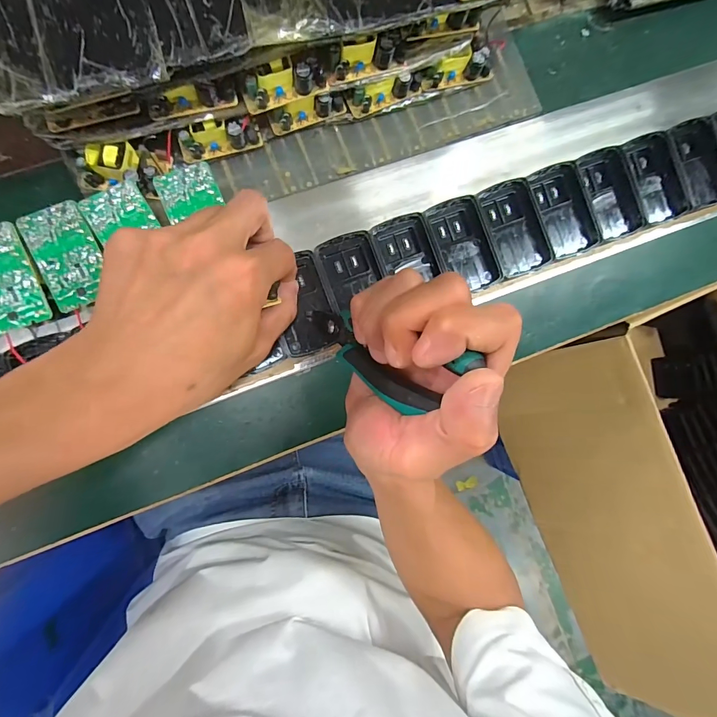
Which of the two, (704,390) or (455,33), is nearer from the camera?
(455,33)

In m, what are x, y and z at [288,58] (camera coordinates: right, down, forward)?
(-0.050, -0.210, 0.253)

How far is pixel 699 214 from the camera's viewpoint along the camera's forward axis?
0.318 meters

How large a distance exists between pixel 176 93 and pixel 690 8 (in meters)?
0.480

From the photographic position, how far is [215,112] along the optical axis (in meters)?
0.267

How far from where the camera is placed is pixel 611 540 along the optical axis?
0.478 meters

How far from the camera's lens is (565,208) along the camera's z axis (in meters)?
0.301

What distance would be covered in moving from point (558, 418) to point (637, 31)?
41.1cm

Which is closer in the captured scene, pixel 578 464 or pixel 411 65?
pixel 411 65

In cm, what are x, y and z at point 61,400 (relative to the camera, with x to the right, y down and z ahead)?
(-13.7, 1.9, 17.2)

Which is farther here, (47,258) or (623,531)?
(623,531)

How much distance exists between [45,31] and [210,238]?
0.552 feet

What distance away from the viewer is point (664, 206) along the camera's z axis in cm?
31.3

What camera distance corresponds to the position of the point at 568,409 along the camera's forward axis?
481 mm

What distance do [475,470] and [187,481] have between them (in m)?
0.966

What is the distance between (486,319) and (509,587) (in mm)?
290

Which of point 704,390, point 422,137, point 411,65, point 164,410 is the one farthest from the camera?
point 704,390

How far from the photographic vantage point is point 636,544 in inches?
17.95

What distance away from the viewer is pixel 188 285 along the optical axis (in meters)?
0.172

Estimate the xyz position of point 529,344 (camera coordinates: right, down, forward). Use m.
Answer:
(0.160, -0.015, 0.367)

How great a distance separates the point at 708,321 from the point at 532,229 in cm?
59.0

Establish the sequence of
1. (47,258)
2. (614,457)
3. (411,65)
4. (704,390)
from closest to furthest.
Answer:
(47,258) < (411,65) < (614,457) < (704,390)

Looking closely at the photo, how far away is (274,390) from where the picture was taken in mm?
334
